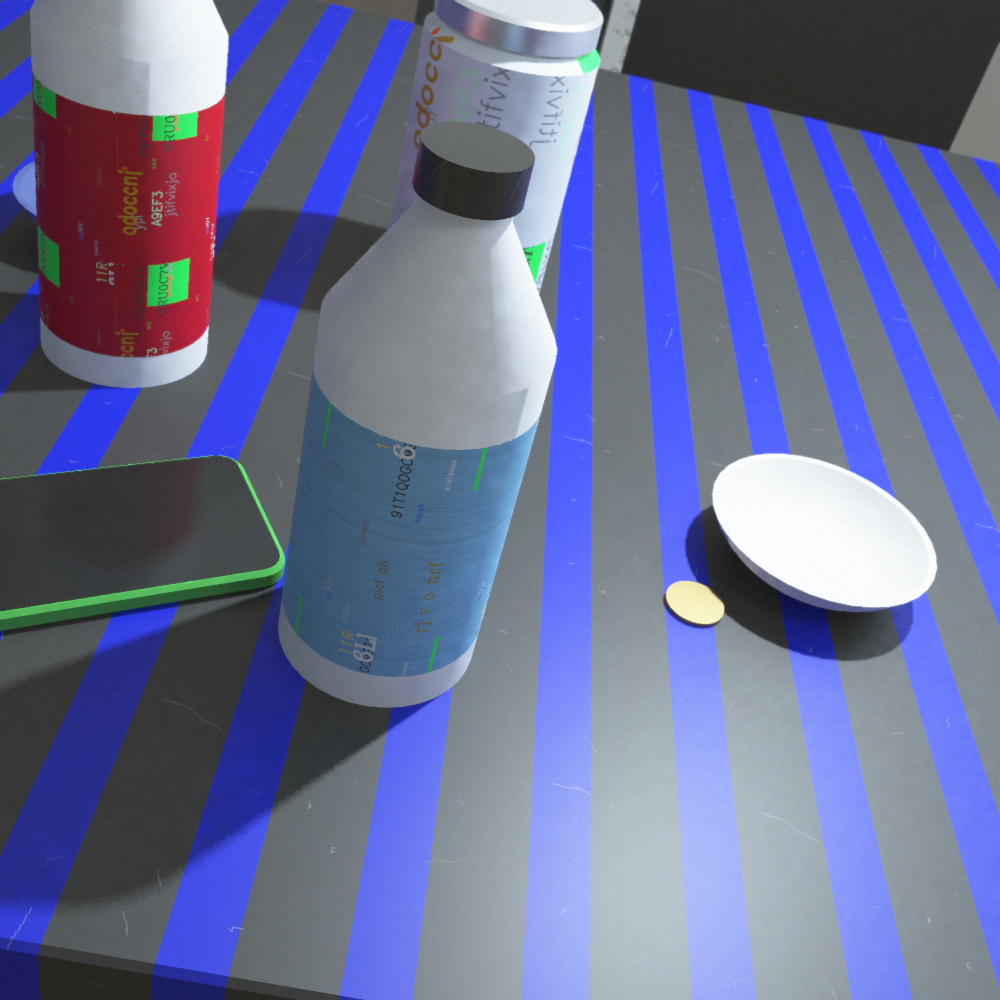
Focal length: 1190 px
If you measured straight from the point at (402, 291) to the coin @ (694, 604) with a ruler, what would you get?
20.2 cm.
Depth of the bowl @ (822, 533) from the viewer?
50.8 cm.
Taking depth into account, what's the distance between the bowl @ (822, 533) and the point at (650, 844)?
19.1 cm.
